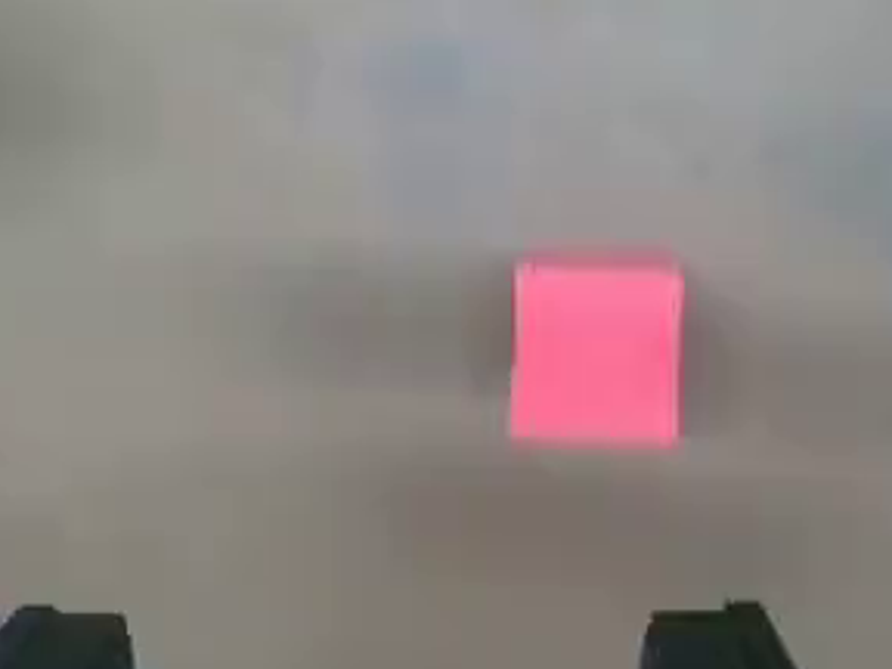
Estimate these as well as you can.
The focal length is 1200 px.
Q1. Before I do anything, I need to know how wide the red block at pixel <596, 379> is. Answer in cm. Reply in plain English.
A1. The estimated width of the red block at pixel <596, 379> is 5.7 cm.

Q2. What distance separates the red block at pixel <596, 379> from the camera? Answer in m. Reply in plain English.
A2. The red block at pixel <596, 379> is at a depth of 0.422 m.

